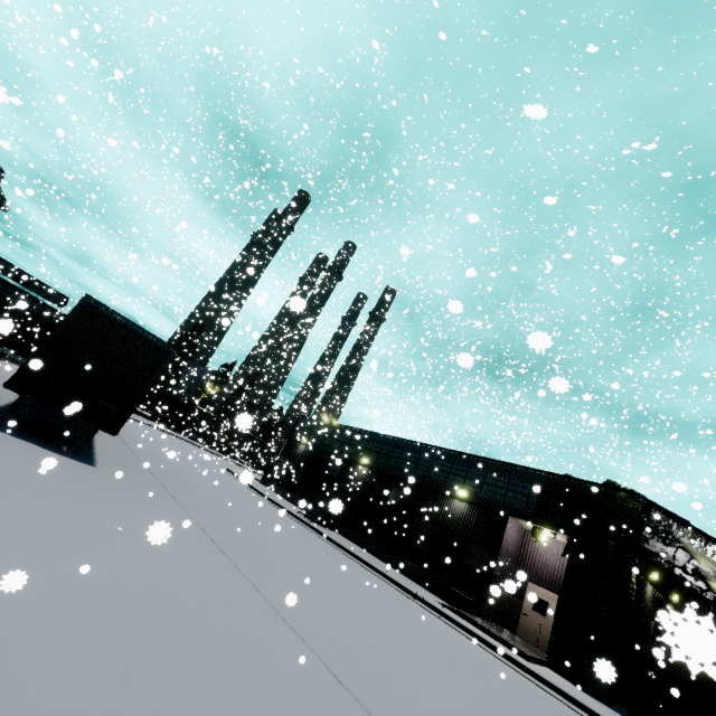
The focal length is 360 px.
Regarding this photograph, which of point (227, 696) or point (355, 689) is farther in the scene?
point (355, 689)

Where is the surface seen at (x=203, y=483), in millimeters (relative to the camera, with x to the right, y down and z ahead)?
(-8014, 6509, 18516)

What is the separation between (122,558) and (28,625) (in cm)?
226

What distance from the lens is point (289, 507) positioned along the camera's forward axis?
2664 cm

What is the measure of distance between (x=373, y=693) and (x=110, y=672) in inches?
172

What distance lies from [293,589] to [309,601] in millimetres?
558

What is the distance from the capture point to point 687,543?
53.4ft

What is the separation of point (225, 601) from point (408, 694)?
146 inches

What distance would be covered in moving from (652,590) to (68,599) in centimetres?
2383

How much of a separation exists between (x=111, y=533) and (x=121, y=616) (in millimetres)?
2519

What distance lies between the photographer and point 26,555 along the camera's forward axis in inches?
159

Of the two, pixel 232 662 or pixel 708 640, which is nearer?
pixel 708 640

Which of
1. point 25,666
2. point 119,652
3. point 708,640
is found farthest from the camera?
point 119,652

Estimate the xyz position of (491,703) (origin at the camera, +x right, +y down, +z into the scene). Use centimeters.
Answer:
(298, 769, 797)

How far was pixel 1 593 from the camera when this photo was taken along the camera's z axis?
3270mm

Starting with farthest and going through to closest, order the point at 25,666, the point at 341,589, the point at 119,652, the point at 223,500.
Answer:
1. the point at 223,500
2. the point at 341,589
3. the point at 119,652
4. the point at 25,666

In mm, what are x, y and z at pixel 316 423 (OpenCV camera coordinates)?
(-4017, 6267, 34281)

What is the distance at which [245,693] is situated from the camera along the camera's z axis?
3619mm

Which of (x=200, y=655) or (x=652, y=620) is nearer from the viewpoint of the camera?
(x=200, y=655)

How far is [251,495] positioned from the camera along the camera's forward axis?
24.7 m

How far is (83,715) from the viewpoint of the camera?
2523 millimetres

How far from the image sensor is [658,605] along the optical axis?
18.0m

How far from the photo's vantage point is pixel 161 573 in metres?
5.33
